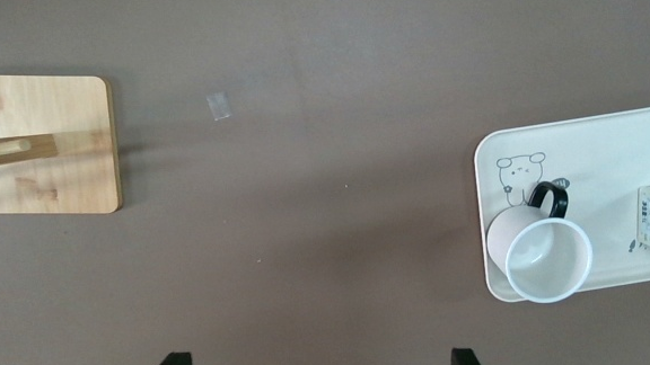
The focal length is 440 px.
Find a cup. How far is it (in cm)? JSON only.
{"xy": [543, 252], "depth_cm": 55.1}
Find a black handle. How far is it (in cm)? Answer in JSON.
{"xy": [560, 204], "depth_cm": 46.3}
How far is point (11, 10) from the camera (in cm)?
47.9
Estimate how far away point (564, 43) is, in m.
0.50
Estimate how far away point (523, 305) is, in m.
0.57
